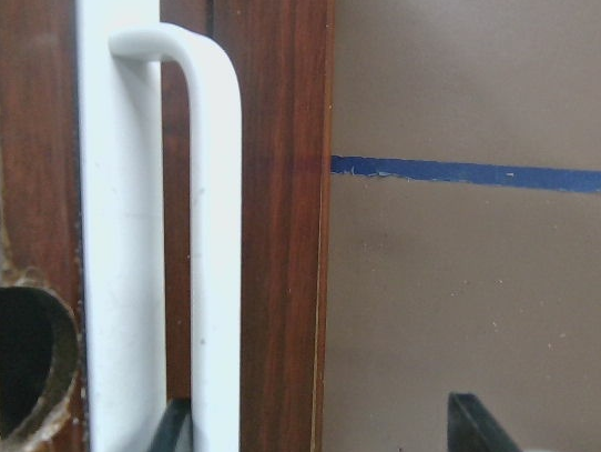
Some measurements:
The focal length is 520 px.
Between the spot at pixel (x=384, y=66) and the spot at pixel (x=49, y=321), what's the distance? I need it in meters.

Roughly 0.203 meters in a straight line.

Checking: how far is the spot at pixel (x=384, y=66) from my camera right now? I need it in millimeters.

Looks like 262 millimeters.

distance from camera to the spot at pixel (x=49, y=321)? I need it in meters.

Approximately 0.121 meters.

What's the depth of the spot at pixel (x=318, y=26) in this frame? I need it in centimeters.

Somewhere near 24.8 centimeters.

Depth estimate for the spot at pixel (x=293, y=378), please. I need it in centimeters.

Maybe 25.4 centimeters.

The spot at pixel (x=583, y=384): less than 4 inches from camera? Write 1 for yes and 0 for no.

0

